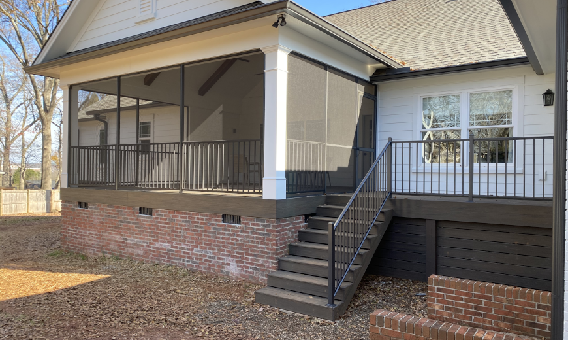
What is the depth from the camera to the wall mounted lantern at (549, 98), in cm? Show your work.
Opposite edges: (548, 88), (548, 105)
True size parallel to the image plane ≈ 30.4 cm
Apparent size = 105 - 88 = 17 px
Focal length ≈ 420 px
Distance from the camera = focal length · true size / apparent size = 420 · 30.4 / 17 = 751.1 cm
